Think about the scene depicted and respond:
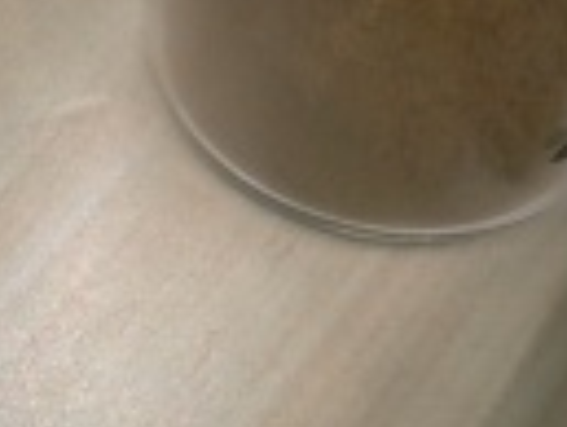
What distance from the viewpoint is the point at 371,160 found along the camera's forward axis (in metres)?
0.101

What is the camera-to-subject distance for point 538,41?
8.4 cm

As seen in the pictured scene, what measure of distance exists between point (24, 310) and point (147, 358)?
16 millimetres

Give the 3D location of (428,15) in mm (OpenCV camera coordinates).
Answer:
(12, -16, 82)

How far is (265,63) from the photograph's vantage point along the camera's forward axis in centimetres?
9.4

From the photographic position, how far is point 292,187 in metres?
0.110

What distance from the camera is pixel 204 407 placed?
0.103 metres

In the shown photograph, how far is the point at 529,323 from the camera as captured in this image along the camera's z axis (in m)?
0.113

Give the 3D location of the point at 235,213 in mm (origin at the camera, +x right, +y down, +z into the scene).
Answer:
(-6, 0, 115)

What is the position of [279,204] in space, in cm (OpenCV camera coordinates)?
(-0.1, -0.1, 11.7)

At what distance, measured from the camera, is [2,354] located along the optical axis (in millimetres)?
105

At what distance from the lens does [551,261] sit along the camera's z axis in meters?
0.118

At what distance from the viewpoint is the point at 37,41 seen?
0.126 m

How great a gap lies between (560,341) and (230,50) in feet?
0.164

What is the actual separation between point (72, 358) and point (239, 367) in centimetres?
1.9
